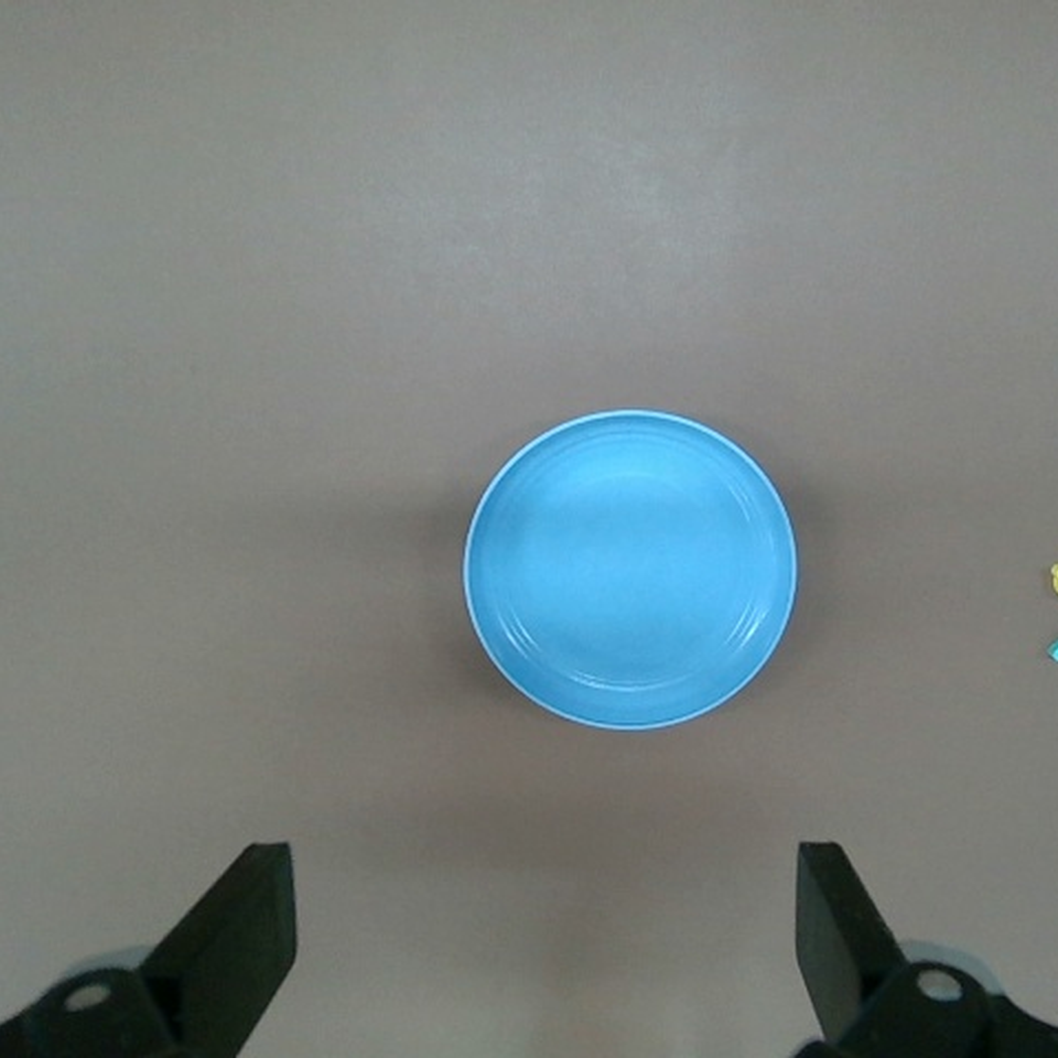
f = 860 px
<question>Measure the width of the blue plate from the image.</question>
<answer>197 mm.</answer>
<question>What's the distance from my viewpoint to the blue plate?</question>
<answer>526 mm.</answer>
